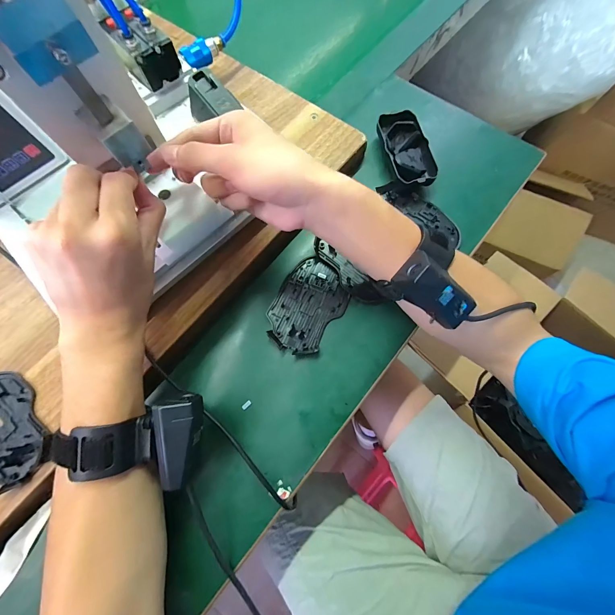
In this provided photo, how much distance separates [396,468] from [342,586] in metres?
0.168

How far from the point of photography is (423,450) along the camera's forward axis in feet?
1.406

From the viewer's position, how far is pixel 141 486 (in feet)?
0.721

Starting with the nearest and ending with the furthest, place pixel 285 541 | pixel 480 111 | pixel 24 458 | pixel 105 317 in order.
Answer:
pixel 105 317 → pixel 24 458 → pixel 285 541 → pixel 480 111

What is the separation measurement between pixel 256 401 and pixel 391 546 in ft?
1.042

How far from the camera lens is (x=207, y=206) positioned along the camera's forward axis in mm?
264

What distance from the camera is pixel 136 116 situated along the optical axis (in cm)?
23.0

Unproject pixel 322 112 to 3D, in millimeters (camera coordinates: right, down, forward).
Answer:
(20, -252, 375)

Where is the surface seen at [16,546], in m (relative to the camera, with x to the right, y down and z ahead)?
(-0.259, 0.212, 0.257)

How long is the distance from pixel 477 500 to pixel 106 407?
46.4cm

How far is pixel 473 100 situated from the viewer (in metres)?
0.897

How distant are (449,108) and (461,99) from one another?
709 millimetres

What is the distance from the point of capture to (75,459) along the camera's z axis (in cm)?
19.8

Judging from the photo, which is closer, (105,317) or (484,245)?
(105,317)

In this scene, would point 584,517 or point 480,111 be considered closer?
point 584,517

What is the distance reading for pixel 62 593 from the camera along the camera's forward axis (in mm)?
186

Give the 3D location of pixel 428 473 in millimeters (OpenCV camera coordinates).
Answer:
(176, 241, 422)

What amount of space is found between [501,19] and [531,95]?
0.198 m

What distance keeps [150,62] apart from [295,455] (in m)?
0.447

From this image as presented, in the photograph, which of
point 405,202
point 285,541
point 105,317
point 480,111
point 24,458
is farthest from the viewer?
point 480,111

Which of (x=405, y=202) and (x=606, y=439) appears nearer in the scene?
(x=606, y=439)

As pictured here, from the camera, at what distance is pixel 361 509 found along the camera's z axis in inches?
18.50

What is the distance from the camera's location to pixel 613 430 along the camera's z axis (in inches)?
8.43
